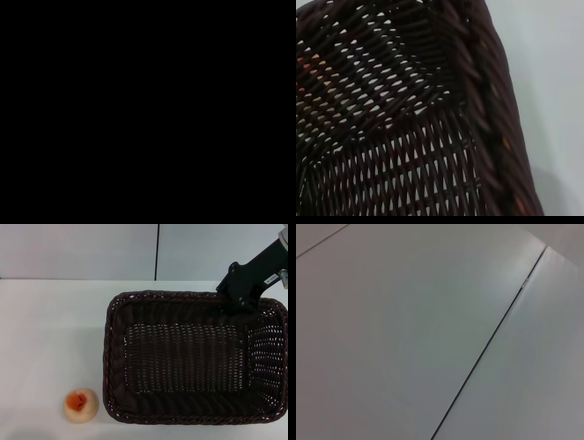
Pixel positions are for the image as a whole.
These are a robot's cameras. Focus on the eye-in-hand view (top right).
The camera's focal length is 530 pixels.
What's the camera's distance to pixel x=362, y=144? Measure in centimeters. 33.3 cm
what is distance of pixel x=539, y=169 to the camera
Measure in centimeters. 35.1 cm
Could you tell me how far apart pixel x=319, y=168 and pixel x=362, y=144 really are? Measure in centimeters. 3.2 cm
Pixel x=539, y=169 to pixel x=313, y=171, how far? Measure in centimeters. 14.5 cm
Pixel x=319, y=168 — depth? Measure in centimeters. 33.5 cm
